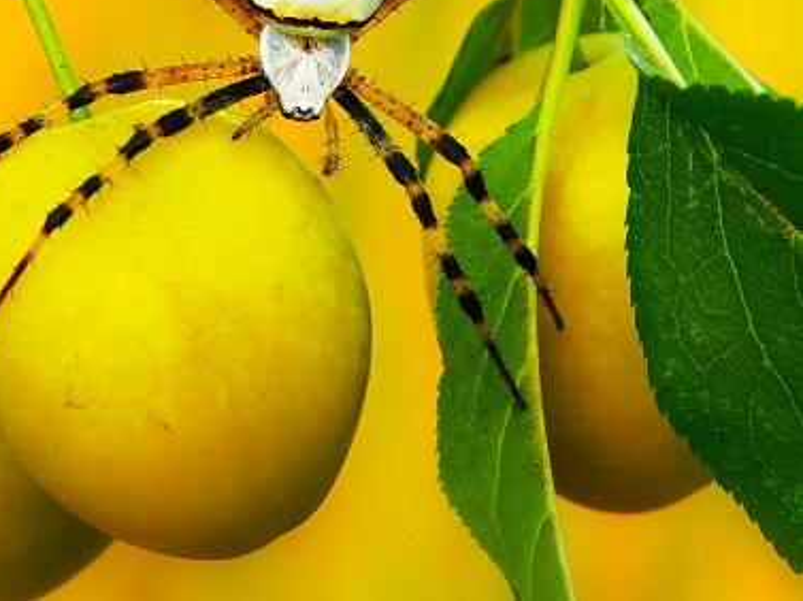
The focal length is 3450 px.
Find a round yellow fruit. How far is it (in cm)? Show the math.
Position in the image: (588, 286)
Endpoints: (546, 52), (627, 508)
Span in pixels = √((627 - 546)² + (508 - 52)²) = 463 px
Actual span ≈ 2.5 cm
Depth = focal length · actual span / span in pixels = 3450 · 2.5 / 463 = 18.6 cm
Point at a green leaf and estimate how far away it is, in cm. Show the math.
Position in the image: (484, 403)
Endpoints: (488, 148), (522, 599)
Span in pixels = √((522 - 488)² + (599 - 148)²) = 452 px
Actual span ≈ 2.4 cm
Depth = focal length · actual span / span in pixels = 3450 · 2.4 / 452 = 18.3 cm
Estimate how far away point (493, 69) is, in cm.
20.3
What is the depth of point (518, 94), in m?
0.193
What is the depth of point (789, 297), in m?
0.171
